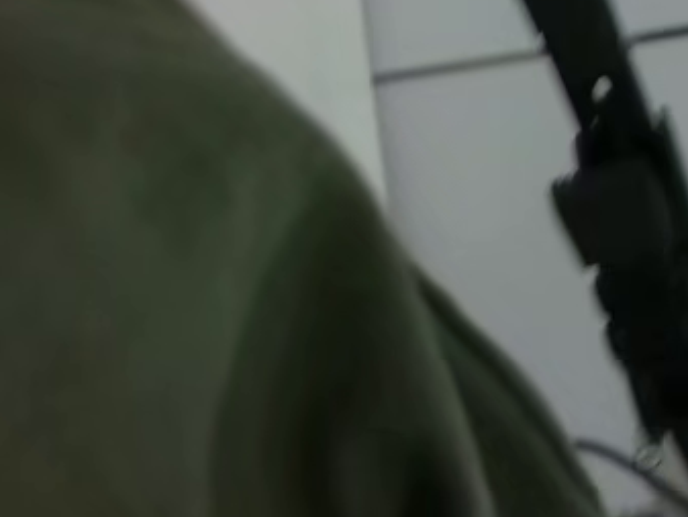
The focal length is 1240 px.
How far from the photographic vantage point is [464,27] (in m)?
0.659

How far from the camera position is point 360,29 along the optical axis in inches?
25.61

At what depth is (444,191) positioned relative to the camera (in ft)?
2.190

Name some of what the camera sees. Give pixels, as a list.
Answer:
- navy green shirt [82,321]

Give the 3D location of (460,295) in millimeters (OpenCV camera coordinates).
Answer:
(63, 20, 670)

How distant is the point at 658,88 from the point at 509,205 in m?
0.099

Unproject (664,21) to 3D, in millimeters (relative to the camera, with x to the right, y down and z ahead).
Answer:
(166, -123, 632)

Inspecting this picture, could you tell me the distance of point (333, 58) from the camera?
1.939ft

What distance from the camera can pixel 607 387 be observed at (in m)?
0.652

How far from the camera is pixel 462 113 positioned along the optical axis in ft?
2.173

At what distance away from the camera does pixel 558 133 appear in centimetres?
64.9

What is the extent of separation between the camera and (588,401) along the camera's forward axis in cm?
65.6
